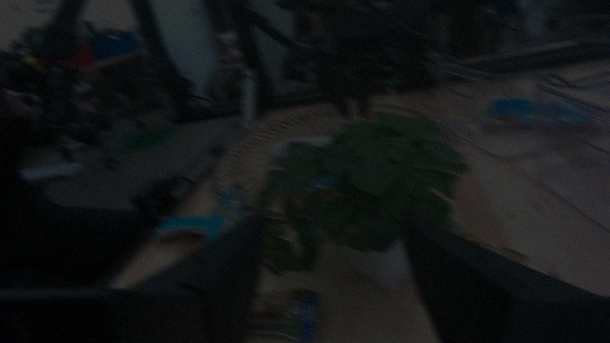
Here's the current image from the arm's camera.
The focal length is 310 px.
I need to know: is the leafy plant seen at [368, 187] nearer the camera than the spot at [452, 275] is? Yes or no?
No
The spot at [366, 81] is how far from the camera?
18.0 inches
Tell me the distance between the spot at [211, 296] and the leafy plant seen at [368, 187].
5.3 inches
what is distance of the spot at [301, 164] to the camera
8.6 inches
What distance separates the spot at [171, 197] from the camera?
17.7 inches
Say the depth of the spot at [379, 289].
10.5 inches
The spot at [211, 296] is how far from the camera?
2.4 inches
